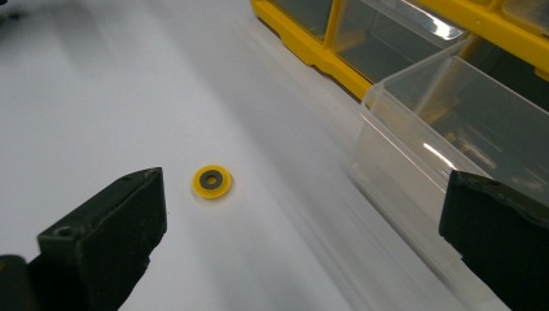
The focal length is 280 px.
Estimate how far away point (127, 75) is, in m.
0.29
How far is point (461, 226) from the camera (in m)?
0.08
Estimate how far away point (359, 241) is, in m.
0.20
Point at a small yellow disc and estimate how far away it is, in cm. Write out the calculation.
Location: (212, 182)
Endpoints: (193, 182), (231, 182)
Apparent size = 231 − 193 = 38 px
True size ≈ 2.9 cm
Distance = focal length × true size / apparent size = 280 × 2.9 / 38 = 21.4 cm
